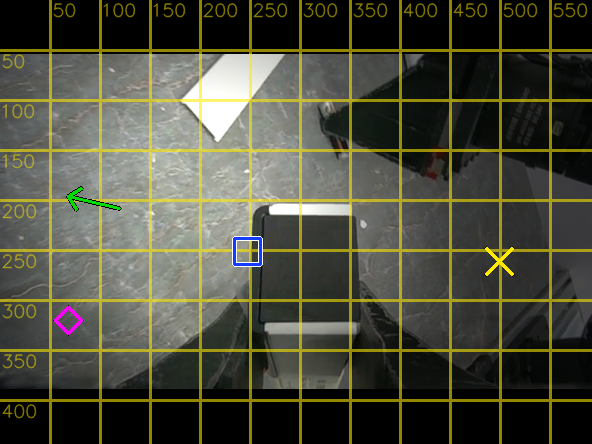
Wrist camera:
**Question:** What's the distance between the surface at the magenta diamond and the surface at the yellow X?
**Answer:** 47.6 cm

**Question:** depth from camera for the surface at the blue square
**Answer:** 26.9 cm

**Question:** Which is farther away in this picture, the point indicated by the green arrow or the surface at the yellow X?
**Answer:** The surface at the yellow X

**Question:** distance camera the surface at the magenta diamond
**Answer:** 19.2 cm

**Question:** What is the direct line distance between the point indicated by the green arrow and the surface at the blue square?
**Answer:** 9.7 cm

